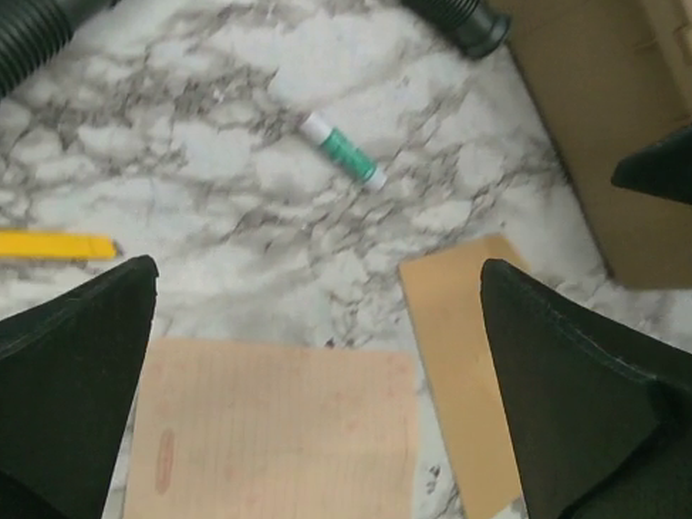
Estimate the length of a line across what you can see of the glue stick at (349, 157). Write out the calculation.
Real span ≈ 8.2 cm
Edge pixels: (304, 118), (382, 186)
Span in the image = sqrt((382 - 304)^2 + (186 - 118)^2) = 103 px
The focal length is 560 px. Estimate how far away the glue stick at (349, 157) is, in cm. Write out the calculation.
Distance from the camera = focal length * real span / span in the image = 560 * 8.2 / 103 = 44.6 cm
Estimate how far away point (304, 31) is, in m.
0.455
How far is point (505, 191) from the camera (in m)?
0.553
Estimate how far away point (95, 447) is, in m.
0.112
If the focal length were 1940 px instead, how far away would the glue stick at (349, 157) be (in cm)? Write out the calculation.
Distance from the camera = focal length * real span / span in the image = 1940 * 8.2 / 103 = 154.4 cm
